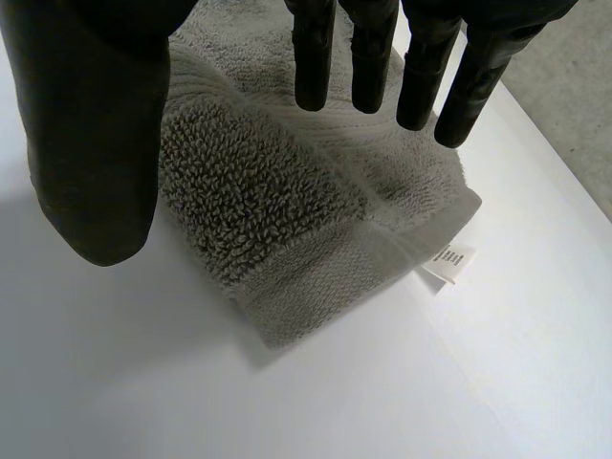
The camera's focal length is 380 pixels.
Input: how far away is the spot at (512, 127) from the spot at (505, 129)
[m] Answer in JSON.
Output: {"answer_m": 0.034}
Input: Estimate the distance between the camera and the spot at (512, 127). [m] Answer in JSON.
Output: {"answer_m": 0.493}
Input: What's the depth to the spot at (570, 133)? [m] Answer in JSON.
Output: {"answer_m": 0.567}
